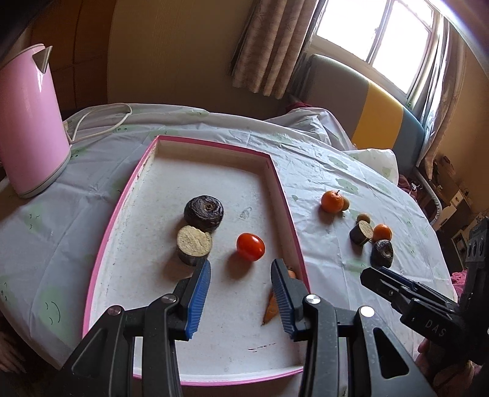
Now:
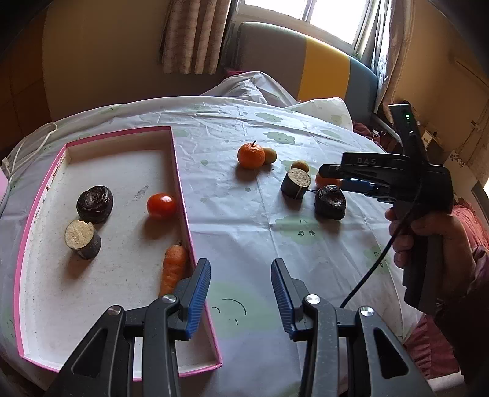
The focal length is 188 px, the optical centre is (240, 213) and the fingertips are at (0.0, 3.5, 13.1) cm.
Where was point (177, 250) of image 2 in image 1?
[291, 274]
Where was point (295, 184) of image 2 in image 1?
[363, 235]
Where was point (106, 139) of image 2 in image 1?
[206, 146]
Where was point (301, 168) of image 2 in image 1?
[366, 221]
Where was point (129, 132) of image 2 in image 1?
[232, 148]
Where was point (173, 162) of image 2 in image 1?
[277, 192]
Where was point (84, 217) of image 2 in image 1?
[195, 224]
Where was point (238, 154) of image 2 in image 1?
[322, 197]
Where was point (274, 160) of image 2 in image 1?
[346, 209]
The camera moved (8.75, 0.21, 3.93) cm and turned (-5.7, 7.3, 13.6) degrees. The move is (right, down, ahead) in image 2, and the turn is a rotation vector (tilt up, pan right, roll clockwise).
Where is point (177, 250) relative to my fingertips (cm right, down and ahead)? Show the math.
In image 1: (291, 274)
Lens distortion: too large to triangulate
Depth ≈ 14.1 cm
Right of the camera ≈ -5.0 cm
Down from the camera ≈ 3.0 cm
From the fingertips = (right, down, depth) - fingertips = (-5.0, 3.0, 14.1) - (0.0, 3.5, 13.1) = (-5.0, -0.5, 1.0) cm
Is that point where the fingertips would close? maybe
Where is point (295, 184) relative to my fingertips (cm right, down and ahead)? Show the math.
In image 1: (363, 235)
Lens distortion: too large to triangulate
Depth ≈ 22.5 cm
Right of the camera ≈ 6.8 cm
Down from the camera ≈ -3.6 cm
From the fingertips = (right, down, depth) - fingertips = (6.8, -3.6, 22.5) - (0.0, 3.5, 13.1) = (6.8, -7.1, 9.4) cm
Is that point where the fingertips would close? no
